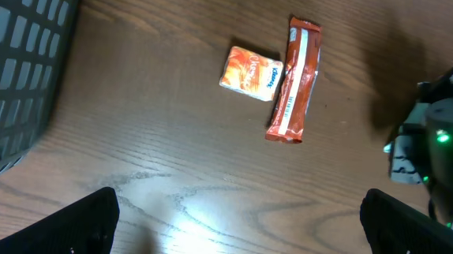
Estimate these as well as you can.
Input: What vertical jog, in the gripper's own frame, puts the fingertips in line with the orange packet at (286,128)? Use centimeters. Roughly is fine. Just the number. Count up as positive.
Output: -10
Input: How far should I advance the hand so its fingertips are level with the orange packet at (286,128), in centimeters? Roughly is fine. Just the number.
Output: 23
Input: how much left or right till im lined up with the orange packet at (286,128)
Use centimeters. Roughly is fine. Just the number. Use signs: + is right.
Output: 7
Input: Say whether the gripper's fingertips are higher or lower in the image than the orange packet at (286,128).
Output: lower
